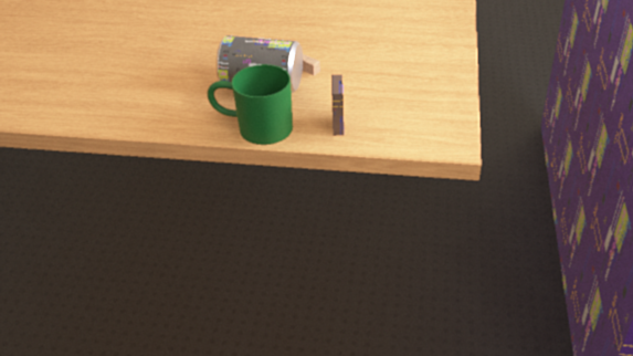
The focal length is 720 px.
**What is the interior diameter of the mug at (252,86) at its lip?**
approx. 7.3 cm

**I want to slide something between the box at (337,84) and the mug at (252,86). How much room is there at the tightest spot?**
approx. 5.2 cm

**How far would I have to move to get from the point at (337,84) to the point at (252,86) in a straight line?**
approx. 12.2 cm

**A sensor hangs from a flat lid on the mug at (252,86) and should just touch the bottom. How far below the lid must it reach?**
approx. 7.5 cm

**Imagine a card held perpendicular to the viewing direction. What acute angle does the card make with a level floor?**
approx. 48°

